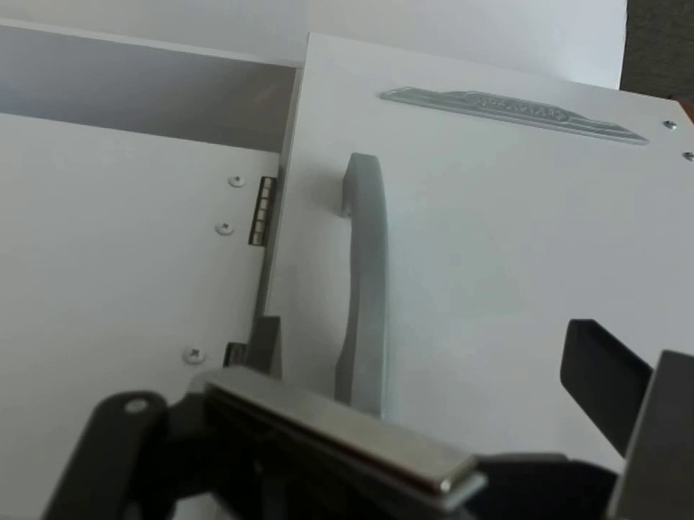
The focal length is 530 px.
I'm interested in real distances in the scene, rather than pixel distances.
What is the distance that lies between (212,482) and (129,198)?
0.16m

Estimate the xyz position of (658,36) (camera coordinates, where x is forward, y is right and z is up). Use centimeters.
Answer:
(117.5, 66.8, 48.2)

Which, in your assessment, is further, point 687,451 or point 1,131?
point 1,131

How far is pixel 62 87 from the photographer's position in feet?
1.18

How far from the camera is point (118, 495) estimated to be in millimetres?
86

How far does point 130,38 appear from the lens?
0.34 meters

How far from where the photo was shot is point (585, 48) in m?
0.40

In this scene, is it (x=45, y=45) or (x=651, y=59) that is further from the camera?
(x=651, y=59)

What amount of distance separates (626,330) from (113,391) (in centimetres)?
19.8

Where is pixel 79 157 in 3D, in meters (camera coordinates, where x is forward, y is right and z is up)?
(0.248, -0.127, 0.049)

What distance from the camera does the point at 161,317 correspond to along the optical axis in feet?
0.65

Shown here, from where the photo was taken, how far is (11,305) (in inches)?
7.61

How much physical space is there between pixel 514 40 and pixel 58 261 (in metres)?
0.34

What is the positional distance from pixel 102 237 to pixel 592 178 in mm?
247

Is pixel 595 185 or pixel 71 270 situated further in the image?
pixel 595 185

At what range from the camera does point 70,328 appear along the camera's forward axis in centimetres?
19.0

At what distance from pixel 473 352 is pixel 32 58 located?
0.34m

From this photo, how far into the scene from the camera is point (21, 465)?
6.33 inches

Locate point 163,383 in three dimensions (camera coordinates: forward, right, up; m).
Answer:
(0.181, -0.063, -0.043)

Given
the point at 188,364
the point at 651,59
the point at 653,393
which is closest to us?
the point at 653,393

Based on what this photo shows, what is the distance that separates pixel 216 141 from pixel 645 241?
28.6 cm

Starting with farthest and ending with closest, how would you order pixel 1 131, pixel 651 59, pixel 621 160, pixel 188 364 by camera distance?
pixel 651 59
pixel 621 160
pixel 1 131
pixel 188 364

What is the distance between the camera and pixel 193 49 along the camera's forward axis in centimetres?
34.4
